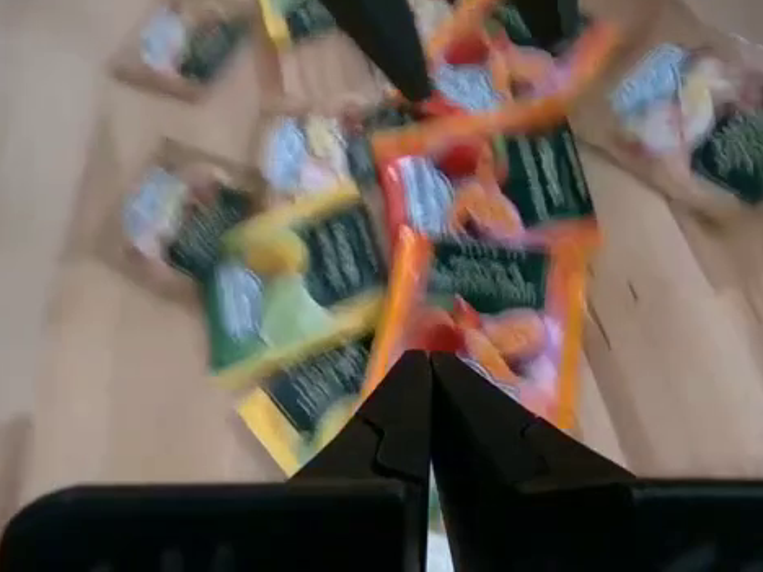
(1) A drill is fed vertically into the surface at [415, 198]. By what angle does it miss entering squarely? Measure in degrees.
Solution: 4
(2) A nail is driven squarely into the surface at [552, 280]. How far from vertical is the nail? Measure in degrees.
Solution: 4
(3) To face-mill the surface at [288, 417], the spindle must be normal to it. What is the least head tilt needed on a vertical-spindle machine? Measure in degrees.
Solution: 3
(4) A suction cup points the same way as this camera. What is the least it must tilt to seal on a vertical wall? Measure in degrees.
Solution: 62
